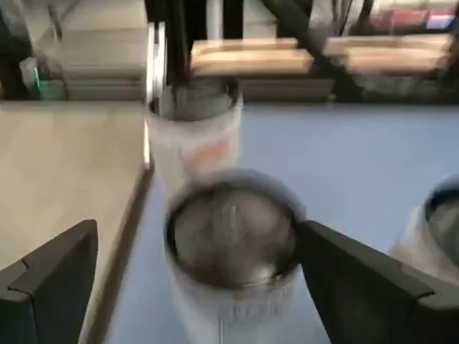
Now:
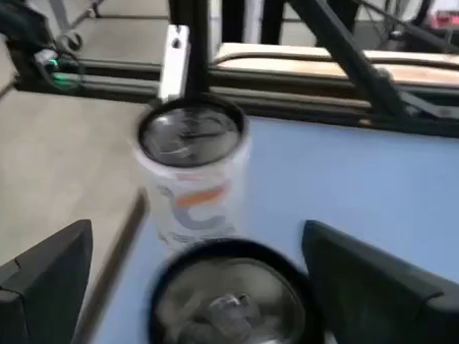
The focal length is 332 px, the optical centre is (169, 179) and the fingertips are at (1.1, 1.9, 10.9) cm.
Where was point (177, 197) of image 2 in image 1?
[186, 152]
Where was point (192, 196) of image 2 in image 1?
[199, 153]
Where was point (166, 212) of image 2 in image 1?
[176, 172]
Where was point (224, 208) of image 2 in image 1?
[225, 166]
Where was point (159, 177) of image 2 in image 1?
[168, 140]
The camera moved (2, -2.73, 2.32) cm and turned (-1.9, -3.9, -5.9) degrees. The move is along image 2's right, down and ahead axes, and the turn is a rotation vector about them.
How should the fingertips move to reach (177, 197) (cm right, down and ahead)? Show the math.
Same point in image 1: (186, 152)
Lens distortion: small
Without the rotation = (186, 152) rotated by (1.9, 3.9, 5.9) degrees = (212, 144)
Shift in y = 144 - 197 = -53 px
Pixels from centre = 144 - 179 = -35 px
Depth = (focal length * move down - pixels from centre * move ahead) / shift = (332 * (-2.73) - (-35) * 2.32) / (-53) = (-906.36 - (-81.2)) / (-53) = -825.16 / (-53) = 15.6 cm
Right of the camera = (x - centre x) * depth / focal length = (177 - 169) * 15.6 / 332 = 0.4 cm
Down from the camera = (y - centre y) * depth / focal length = (197 - 179) * 15.6 / 332 = 0.8 cm
Offset = (right, down, depth) - fingertips = (0.4, 0.8, 15.6) - (1.1, 1.9, 10.9) = (-0.7, -1.1, 4.7) cm
If I closed now, would that point be between the fingertips? no
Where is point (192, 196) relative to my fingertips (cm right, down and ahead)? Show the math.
Same point in image 1: (199, 153)
Lens distortion: small
Without the rotation = (199, 153) rotated by (1.9, 3.9, 5.9) degrees = (225, 146)
Shift in y = 146 - 196 = -50 px
Pixels from centre = 146 - 179 = -33 px
Depth = (focal length * move down - pixels from centre * move ahead) / shift = (332 * (-2.73) - (-33) * 2.32) / (-50) = (-906.36 - (-76.56)) / (-50) = -829.8 / (-50) = 16.6 cm
Right of the camera = (x - centre x) * depth / focal length = (192 - 169) * 16.6 / 332 = 1.2 cm
Down from the camera = (y - centre y) * depth / focal length = (196 - 179) * 16.6 / 332 = 0.9 cm
Offset = (right, down, depth) - fingertips = (1.2, 0.9, 16.6) - (1.1, 1.9, 10.9) = (0.1, -1.0, 5.7) cm
If I closed now, would that point be between the fingertips? no
